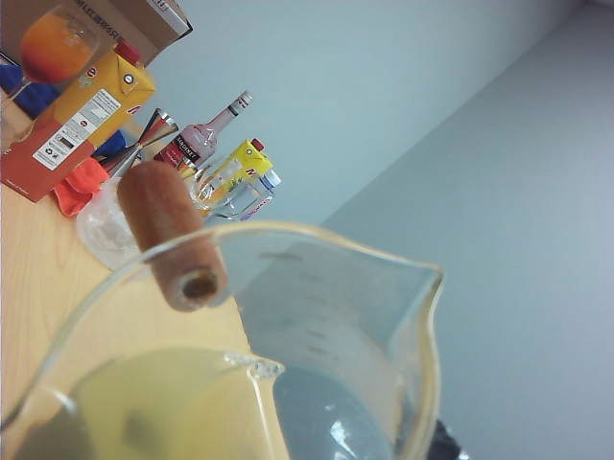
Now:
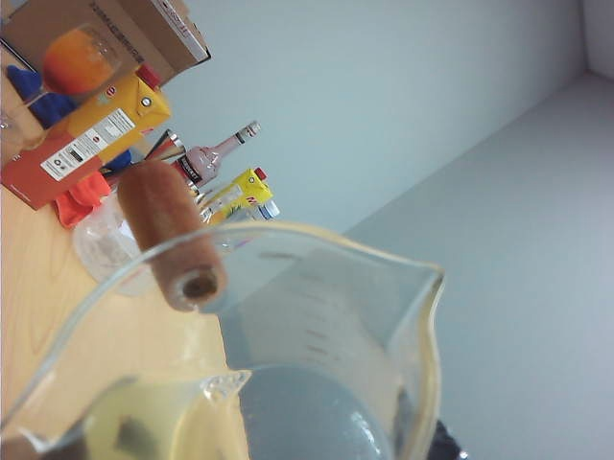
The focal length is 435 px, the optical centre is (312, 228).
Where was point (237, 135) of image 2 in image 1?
[229, 108]
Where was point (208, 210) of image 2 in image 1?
[209, 186]
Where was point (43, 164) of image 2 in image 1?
[35, 155]
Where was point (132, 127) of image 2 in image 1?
[119, 107]
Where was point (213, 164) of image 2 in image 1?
[209, 140]
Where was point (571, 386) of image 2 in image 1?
[592, 325]
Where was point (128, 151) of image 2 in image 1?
[119, 133]
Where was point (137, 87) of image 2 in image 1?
[118, 65]
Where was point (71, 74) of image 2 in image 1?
[50, 60]
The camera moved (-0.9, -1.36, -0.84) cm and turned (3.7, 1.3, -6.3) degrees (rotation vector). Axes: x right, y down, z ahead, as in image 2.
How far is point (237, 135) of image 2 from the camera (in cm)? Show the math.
Same point in image 1: (229, 108)
Lens distortion: small
Without the rotation = (229, 108) rotated by (-3.7, -1.3, 6.3) degrees = (232, 128)
Shift in y = 128 − 135 = -7 px, too small to triangulate
Estimated depth ≈ 106.7 cm
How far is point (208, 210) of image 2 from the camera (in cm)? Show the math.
Same point in image 1: (209, 186)
Lens distortion: small
Without the rotation = (209, 186) rotated by (-3.7, -1.3, 6.3) degrees = (203, 202)
Shift in y = 202 − 210 = -8 px, too small to triangulate
Estimated depth ≈ 92.2 cm
